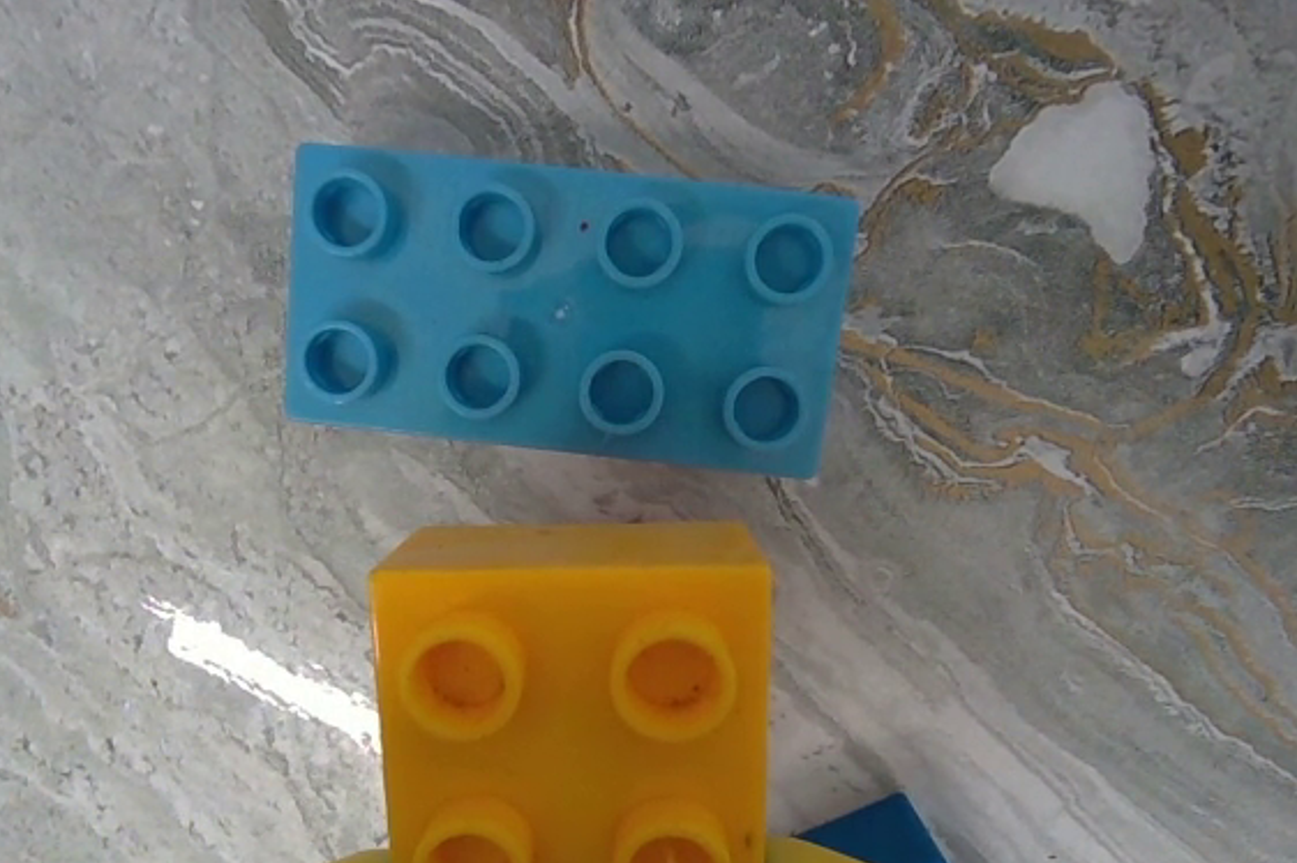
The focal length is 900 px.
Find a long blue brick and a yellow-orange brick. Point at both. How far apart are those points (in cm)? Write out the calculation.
Long blue brick: pixel (495, 303), depth ≈ 10.2 cm
Yellow-orange brick: pixel (575, 672), depth ≈ 7.4 cm
Offset in the image plane ≈ 3.9 cm
Depth offset = 10.2 − 7.4 = 2.8 cm
Total distance = √(offset in the image plane² + depth offset²) = √(3.9² + 2.8²) = 4.8 cm
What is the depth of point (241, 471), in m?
0.13
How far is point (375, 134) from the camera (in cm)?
11.8
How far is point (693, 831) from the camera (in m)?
0.07
